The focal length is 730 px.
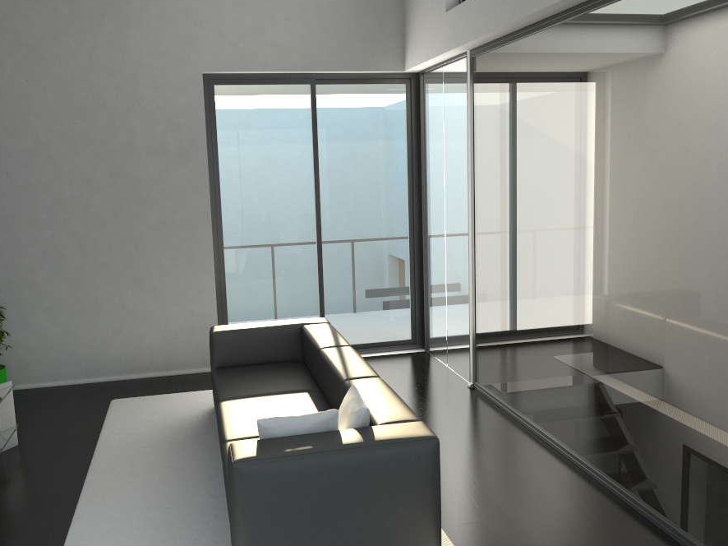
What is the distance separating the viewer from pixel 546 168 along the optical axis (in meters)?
4.58

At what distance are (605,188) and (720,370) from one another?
3.90 feet

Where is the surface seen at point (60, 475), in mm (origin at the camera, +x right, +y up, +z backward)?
(-1890, -1261, -4520)

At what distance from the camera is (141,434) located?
516cm

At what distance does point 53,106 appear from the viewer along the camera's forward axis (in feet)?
20.2

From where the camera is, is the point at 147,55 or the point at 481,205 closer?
the point at 481,205

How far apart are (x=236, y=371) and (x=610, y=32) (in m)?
3.33

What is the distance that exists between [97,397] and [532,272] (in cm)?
371

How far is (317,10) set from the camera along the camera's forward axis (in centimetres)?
655

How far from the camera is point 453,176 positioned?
20.4ft

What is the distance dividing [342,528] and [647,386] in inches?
67.4

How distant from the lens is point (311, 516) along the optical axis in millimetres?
3089

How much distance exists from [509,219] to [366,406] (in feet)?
7.39

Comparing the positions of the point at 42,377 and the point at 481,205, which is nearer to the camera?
the point at 481,205

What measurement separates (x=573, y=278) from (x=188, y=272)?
11.9 ft

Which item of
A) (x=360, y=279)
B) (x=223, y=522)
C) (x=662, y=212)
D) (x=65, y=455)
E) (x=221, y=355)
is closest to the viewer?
(x=662, y=212)

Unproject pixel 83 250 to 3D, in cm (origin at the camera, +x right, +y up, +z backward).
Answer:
(-246, 20, -635)

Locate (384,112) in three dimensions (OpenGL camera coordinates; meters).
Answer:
(0.19, 1.53, -6.95)

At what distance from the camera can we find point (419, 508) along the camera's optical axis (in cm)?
320

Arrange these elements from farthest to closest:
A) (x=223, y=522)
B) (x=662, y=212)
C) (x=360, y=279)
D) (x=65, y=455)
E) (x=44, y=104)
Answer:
(x=360, y=279)
(x=44, y=104)
(x=65, y=455)
(x=223, y=522)
(x=662, y=212)

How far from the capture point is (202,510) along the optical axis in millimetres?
3987

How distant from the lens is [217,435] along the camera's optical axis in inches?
201
